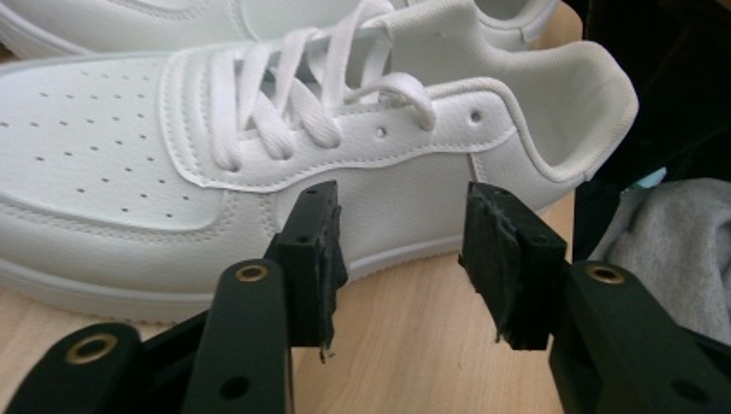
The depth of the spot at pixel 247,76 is 11.0 cm.
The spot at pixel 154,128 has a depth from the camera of 10.1 cm.
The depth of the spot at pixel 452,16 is 12.4 cm.
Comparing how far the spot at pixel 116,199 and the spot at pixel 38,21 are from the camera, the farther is the spot at pixel 38,21.
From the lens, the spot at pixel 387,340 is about 17.6 cm away.
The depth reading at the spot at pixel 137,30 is 15.5 cm.
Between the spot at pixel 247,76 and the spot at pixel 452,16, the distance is 7.0 cm.
